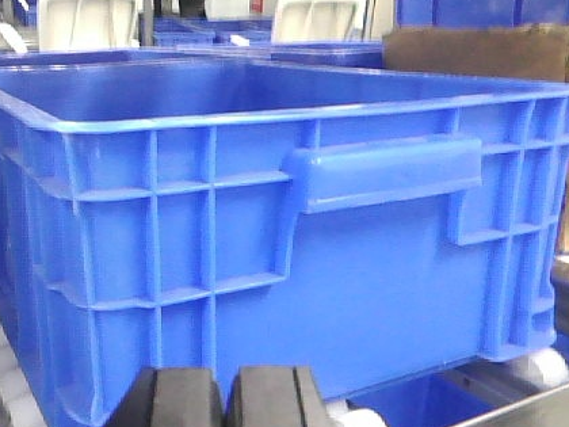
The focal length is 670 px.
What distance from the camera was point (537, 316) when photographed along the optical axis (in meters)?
0.438

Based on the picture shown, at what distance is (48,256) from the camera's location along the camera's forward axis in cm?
30.0

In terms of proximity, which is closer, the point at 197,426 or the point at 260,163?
the point at 197,426

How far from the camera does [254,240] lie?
313 millimetres

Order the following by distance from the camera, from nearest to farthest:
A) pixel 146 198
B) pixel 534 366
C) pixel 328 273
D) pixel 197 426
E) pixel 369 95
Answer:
pixel 197 426, pixel 146 198, pixel 328 273, pixel 534 366, pixel 369 95

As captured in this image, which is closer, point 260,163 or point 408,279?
point 260,163

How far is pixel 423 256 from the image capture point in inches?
14.91

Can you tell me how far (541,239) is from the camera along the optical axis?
1.363 ft

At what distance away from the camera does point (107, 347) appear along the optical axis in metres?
0.288

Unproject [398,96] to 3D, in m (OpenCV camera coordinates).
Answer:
(0.088, -0.090, 0.534)

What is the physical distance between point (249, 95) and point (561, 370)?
15.94 inches

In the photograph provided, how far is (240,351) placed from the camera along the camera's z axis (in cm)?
32.7

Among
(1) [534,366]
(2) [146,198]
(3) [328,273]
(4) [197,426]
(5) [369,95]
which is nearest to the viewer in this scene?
(4) [197,426]

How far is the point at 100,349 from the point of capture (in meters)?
0.287

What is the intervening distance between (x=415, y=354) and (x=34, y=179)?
0.768 ft

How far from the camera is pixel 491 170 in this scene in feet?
1.258

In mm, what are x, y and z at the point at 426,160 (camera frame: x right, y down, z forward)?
(67, -25, 333)

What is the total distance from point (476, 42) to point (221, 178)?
510 mm

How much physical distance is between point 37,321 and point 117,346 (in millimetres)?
73

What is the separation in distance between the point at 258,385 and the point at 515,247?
34.0 centimetres

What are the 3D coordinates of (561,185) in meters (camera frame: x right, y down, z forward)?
(0.166, -0.017, 0.429)

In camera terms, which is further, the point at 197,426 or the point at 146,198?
the point at 146,198

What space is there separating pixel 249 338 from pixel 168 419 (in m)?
0.238
